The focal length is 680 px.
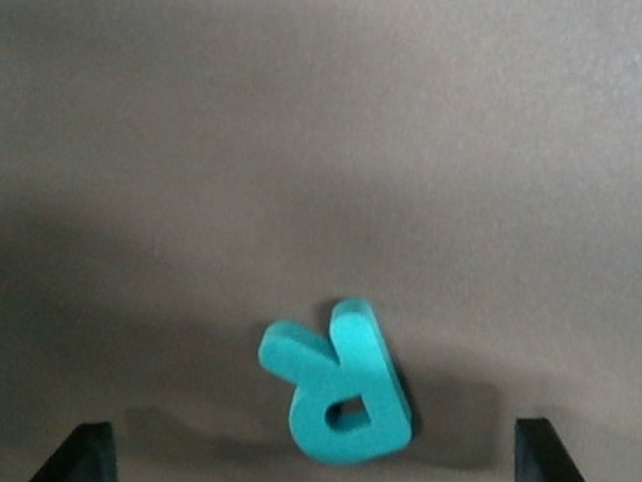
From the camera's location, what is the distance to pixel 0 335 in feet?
0.528

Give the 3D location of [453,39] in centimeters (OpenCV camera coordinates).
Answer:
(2.7, -4.1, 13.5)

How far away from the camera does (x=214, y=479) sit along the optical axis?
0.548 ft

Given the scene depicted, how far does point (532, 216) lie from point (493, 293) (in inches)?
0.75

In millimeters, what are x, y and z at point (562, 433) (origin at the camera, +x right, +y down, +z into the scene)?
(56, 44, 157)

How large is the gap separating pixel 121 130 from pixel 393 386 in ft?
0.263

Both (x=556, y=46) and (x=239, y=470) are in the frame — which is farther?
(x=239, y=470)

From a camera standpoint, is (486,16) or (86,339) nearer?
(486,16)

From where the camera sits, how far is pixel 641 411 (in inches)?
6.07

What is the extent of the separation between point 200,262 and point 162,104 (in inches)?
1.39

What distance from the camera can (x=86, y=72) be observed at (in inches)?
5.63

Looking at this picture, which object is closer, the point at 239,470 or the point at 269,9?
the point at 269,9

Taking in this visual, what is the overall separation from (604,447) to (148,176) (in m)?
0.120

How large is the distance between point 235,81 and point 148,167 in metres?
0.027

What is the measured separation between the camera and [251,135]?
0.144m

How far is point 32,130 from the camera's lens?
0.147m

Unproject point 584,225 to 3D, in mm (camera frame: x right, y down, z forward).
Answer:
(57, -3, 143)

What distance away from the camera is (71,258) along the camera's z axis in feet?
0.507

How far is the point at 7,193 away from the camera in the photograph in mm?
152

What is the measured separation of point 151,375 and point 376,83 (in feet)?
0.275

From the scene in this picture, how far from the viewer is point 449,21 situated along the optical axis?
0.134 meters
